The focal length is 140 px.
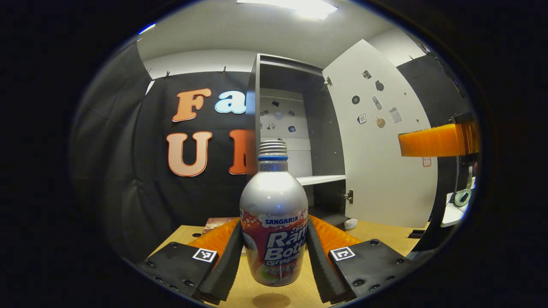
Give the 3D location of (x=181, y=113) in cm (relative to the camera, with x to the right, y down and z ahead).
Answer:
(-64.2, -34.5, 77.3)

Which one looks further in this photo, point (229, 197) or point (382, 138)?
point (229, 197)

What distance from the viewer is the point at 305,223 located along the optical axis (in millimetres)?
103

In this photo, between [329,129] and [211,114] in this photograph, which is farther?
[211,114]

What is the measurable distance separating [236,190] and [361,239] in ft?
2.509

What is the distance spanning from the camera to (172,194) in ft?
2.236

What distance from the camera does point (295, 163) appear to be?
0.737m

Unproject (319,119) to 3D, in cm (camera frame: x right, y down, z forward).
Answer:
(25.3, -22.4, 67.9)

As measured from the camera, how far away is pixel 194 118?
80.0 cm

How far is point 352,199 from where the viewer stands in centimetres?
43.9

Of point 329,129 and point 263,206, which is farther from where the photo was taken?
point 329,129

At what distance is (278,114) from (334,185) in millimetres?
542

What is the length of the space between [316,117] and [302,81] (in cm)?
25.5

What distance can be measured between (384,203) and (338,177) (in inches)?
8.50

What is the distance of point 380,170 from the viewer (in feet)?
1.103

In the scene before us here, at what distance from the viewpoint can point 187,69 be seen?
837mm

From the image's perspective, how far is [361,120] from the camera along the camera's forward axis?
0.404 meters

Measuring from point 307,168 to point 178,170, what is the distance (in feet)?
2.598

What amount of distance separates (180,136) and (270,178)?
897mm

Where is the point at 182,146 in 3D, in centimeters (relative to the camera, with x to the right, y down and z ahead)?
(-57.8, -7.0, 74.5)

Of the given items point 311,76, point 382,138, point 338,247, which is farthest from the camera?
point 311,76

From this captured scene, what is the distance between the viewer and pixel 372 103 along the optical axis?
0.345 m

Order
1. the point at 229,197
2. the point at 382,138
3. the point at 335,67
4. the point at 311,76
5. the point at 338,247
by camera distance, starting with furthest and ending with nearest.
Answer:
the point at 229,197
the point at 311,76
the point at 335,67
the point at 382,138
the point at 338,247
